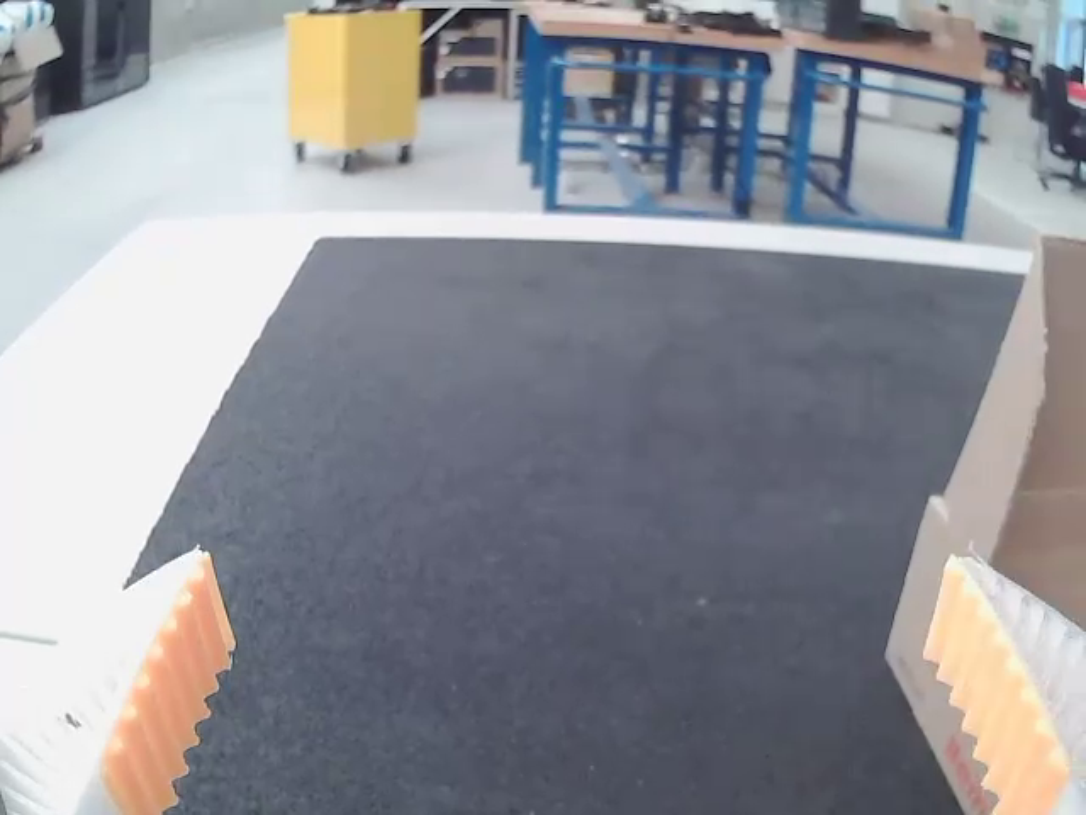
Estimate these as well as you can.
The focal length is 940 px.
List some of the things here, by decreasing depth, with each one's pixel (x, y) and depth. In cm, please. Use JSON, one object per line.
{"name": "cardboard box", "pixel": [453, 75], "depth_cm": 636.9}
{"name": "cardboard box", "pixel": [484, 38], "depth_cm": 615.8}
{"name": "black cabinet", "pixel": [106, 43], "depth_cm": 589.1}
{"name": "yellow rolling cabinet", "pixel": [353, 77], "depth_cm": 417.2}
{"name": "black mat", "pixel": [498, 528], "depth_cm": 49.5}
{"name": "cardboard box", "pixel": [1013, 496], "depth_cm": 26.1}

